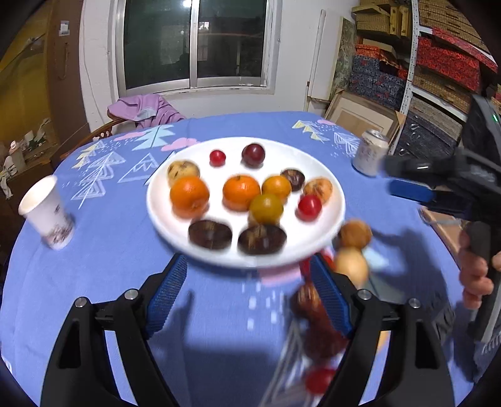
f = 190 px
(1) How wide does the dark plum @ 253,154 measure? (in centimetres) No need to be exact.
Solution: 4 cm
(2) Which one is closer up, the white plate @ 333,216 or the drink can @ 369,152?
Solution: the white plate
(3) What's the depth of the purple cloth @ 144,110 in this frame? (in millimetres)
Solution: 817 mm
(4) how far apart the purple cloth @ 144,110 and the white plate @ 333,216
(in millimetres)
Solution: 1027 mm
